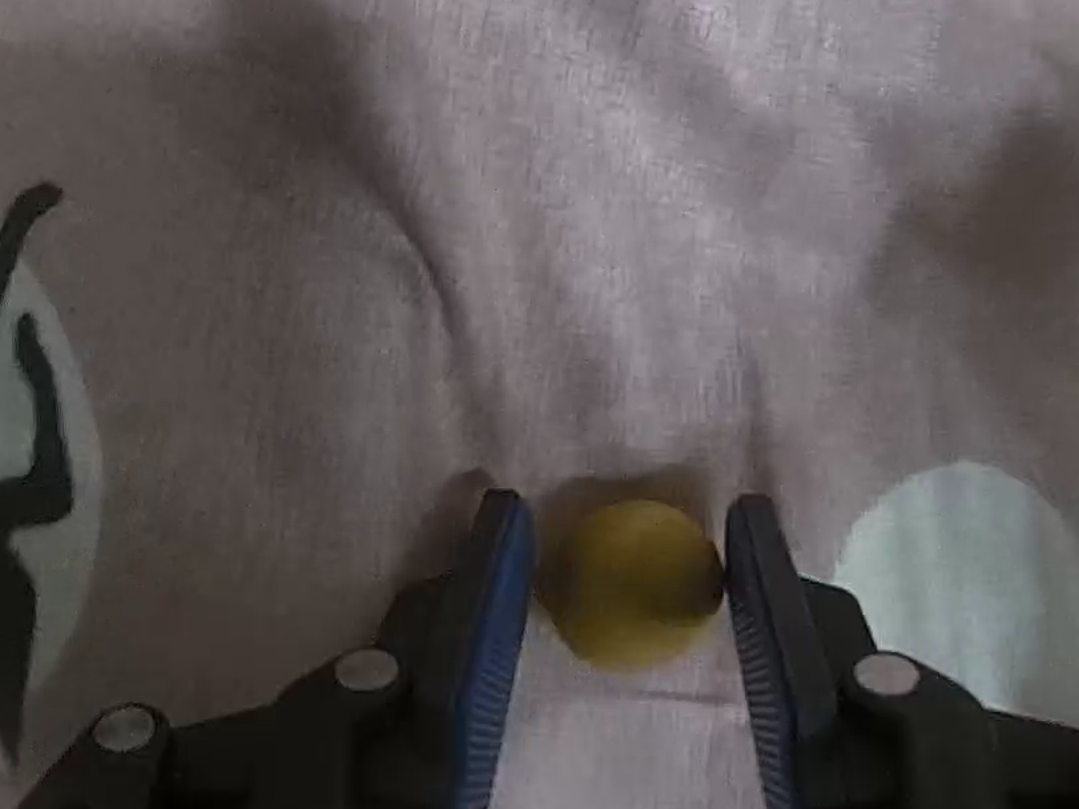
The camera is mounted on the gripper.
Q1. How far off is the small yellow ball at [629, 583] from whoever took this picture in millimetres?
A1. 115 mm

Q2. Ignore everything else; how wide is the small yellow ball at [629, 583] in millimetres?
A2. 27 mm

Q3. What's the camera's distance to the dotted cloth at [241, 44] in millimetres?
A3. 95 mm

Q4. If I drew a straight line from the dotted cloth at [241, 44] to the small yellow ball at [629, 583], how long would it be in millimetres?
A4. 93 mm

